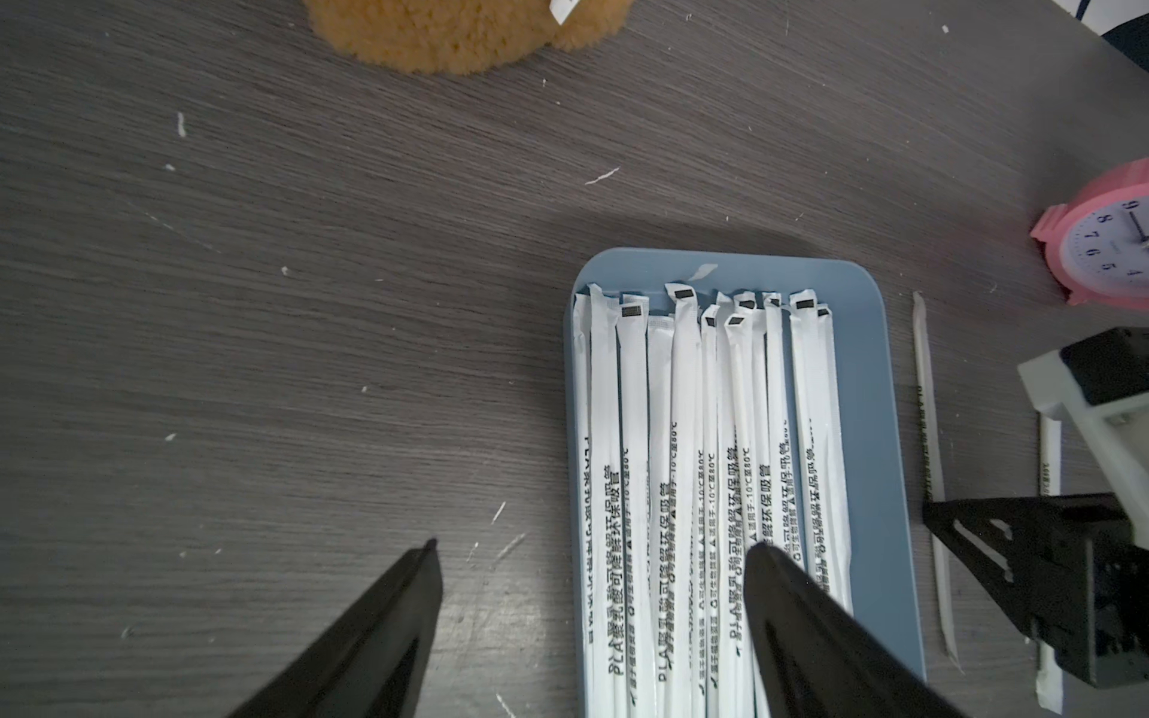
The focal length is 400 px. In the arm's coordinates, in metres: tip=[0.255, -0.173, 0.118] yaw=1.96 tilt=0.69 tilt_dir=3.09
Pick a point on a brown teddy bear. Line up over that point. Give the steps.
Brown teddy bear: pixel (416, 36)
Where the gripper would land: (508, 492)
Error right in the image ≈ -0.050 m
Error up in the image ≈ 0.187 m
Image right, in the arm's axes = (cos(yaw), sin(yaw)) = (cos(1.96), sin(1.96)) = (-0.379, 0.925)
Image up, in the arm's axes = (-sin(yaw), cos(yaw)) = (-0.925, -0.379)
Move = error right · image right + error up · image up = -0.050 · (-0.379, 0.925) + 0.187 · (-0.925, -0.379) = (-0.154, -0.117) m
Target = tip + move = (0.255, -0.173) + (-0.154, -0.117) = (0.101, -0.290) m
Length of the move = √((-0.154)² + (-0.117)²) = 0.193 m
Lined up to begin with (within 0.02 m)? 0.193 ≥ 0.02, so no
